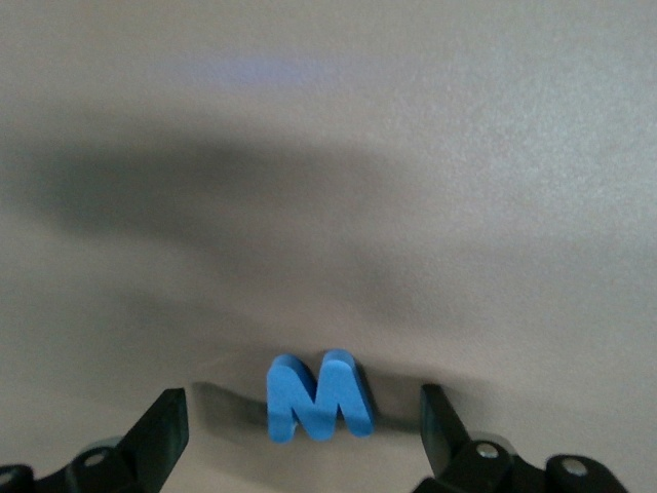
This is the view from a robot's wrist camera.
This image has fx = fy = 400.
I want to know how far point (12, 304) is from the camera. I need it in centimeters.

About 15.7 centimeters

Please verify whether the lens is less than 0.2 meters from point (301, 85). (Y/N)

Y

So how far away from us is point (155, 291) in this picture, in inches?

About 5.9 inches

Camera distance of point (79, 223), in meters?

About 0.147 meters

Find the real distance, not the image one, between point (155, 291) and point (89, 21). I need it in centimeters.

About 9.5 centimeters

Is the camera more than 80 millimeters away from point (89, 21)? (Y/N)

Y

